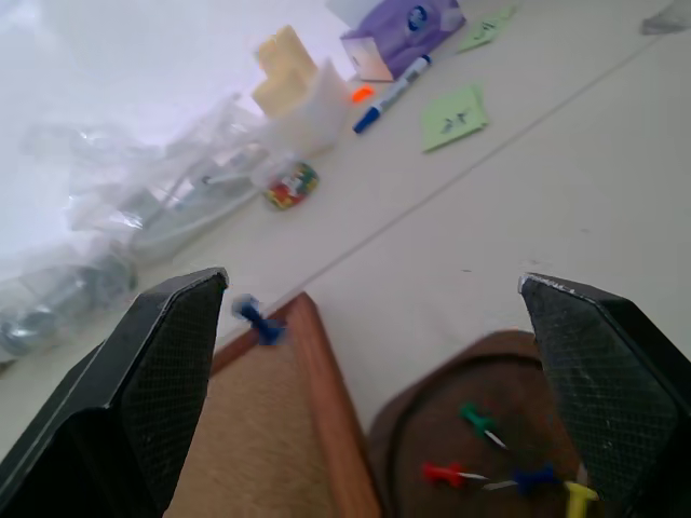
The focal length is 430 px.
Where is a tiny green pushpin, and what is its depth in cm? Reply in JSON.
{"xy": [481, 423], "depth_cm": 16.2}
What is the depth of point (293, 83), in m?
0.47
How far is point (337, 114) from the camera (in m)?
0.49
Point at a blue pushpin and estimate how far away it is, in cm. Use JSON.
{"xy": [270, 329], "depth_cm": 27.9}
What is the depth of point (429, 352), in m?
0.21
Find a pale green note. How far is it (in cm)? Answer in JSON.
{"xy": [455, 116], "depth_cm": 36.0}
